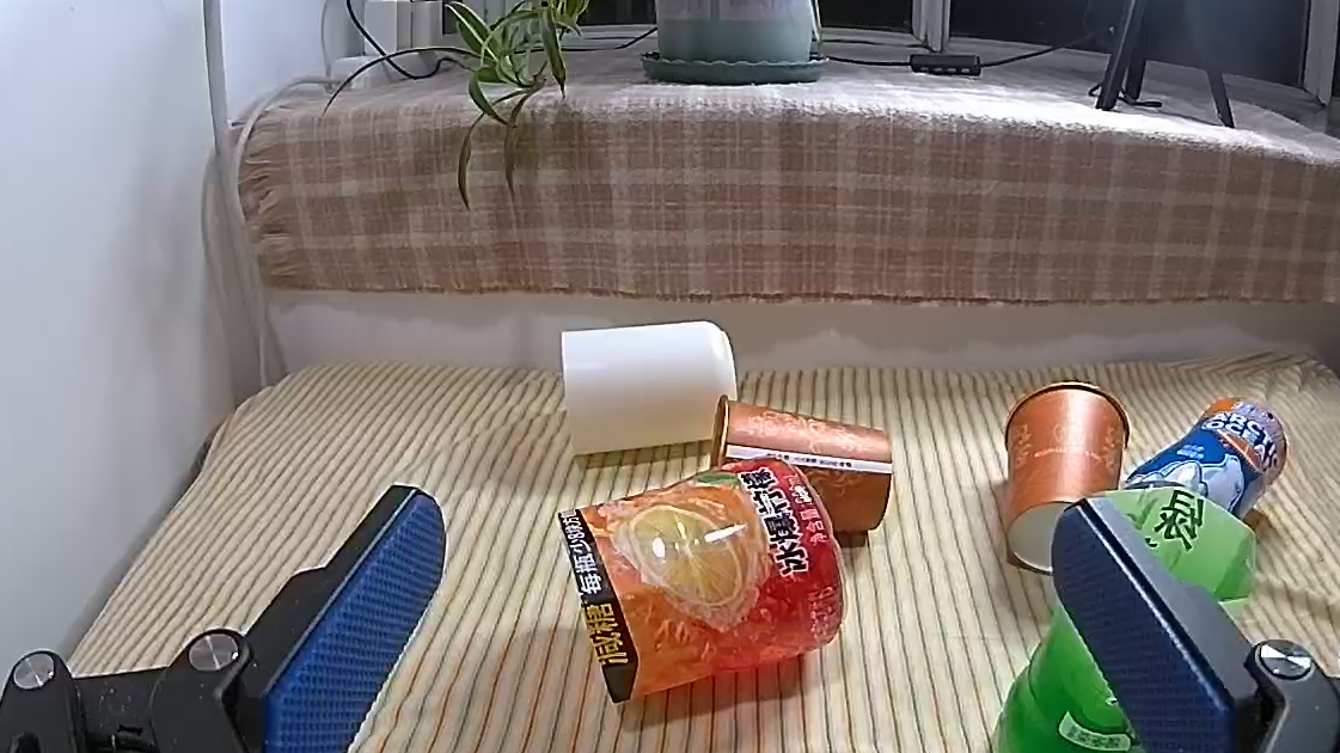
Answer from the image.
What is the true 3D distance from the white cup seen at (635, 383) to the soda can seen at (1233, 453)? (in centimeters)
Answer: Roughly 31.8cm.
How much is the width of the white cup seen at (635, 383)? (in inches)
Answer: About 2.6in, judging by the image.
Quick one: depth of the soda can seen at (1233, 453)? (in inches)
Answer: Maybe 12.0in.
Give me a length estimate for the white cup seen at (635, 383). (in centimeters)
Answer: Roughly 9.3cm.
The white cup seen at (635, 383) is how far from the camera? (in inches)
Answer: Approximately 15.4in.
